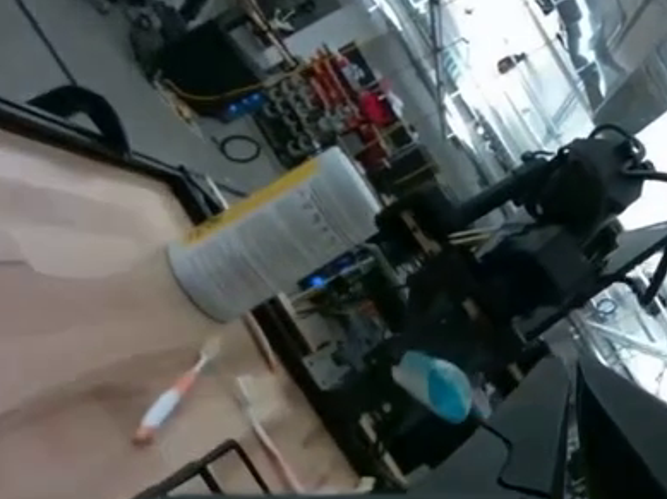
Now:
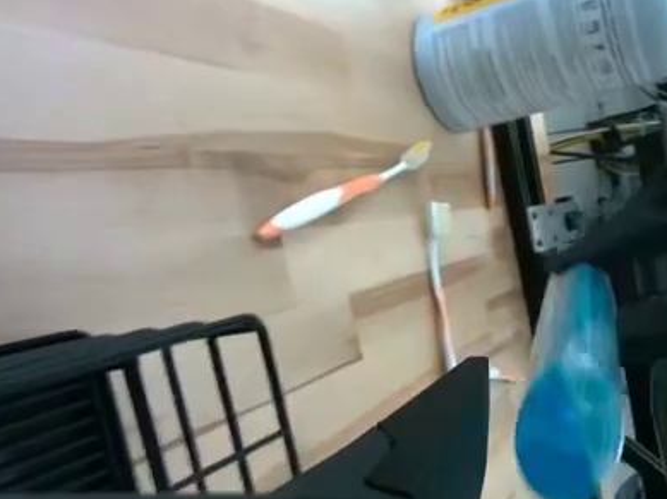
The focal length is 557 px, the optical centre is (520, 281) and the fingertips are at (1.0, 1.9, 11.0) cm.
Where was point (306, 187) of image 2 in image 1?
[150, 395]
